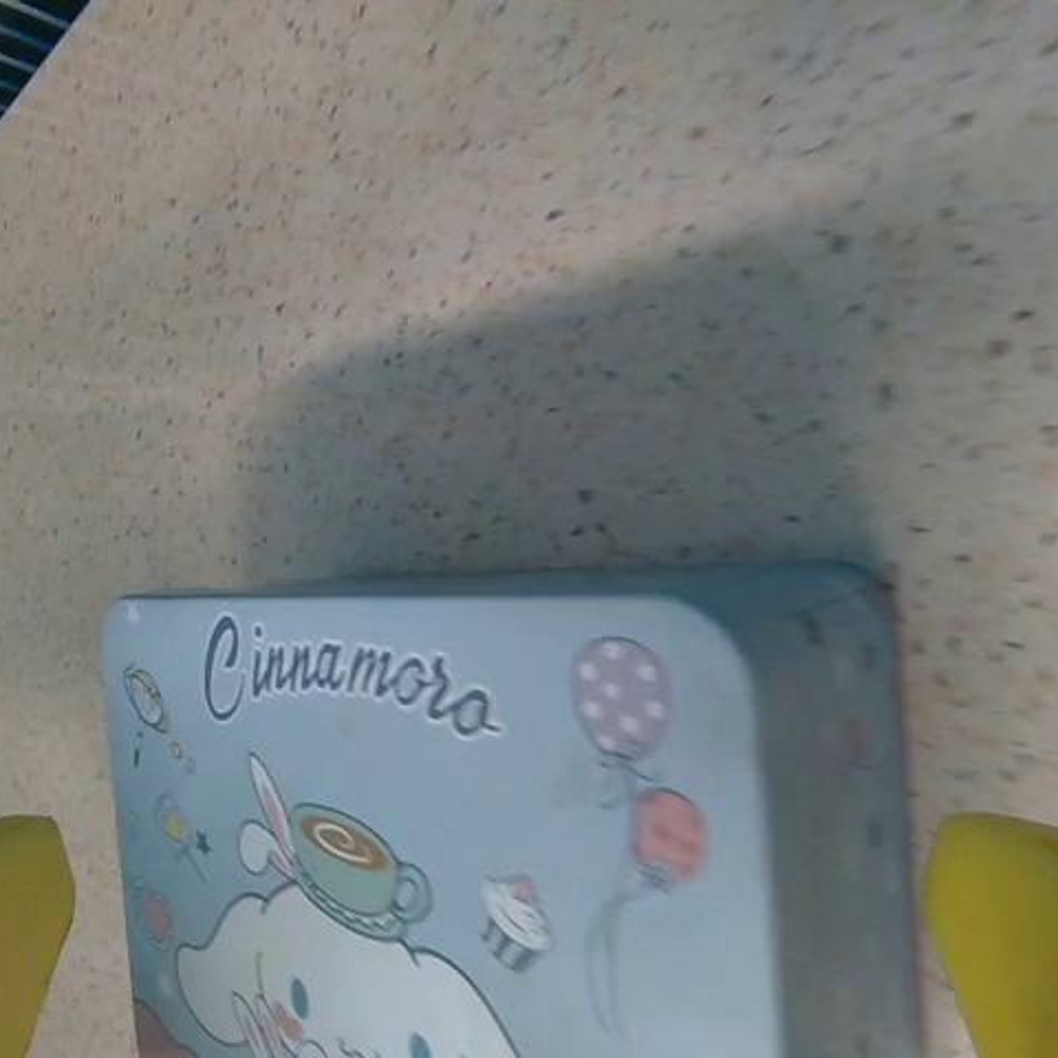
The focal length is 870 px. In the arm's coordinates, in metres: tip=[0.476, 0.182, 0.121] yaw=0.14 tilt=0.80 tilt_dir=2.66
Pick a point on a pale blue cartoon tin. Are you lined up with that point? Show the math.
Pale blue cartoon tin: at (538, 814)
Spot straight below the gripper: (652, 781)
Offset right in the picture ≈ -0.019 m
Offset up in the picture ≈ -0.009 m
Picture right, in the arm's axes = (cos(yaw), sin(yaw)) = (cos(0.14), sin(0.14)) = (0.990, 0.140)
Picture up, in the arm's axes = (-sin(yaw), cos(yaw)) = (-0.140, 0.990)
Move = offset right × picture right + offset up × picture up = -0.019 × (0.990, 0.140) + (-0.009) × (-0.140, 0.990) = (-0.018, -0.012) m
New position = tip + move = (0.476, 0.182) + (-0.018, -0.012) = (0.458, 0.170) m
Distance to move = √((-0.018)² + (-0.012)²) = 0.022 m
Lined up (within 0.02 m)? 0.022 ≥ 0.02, so no
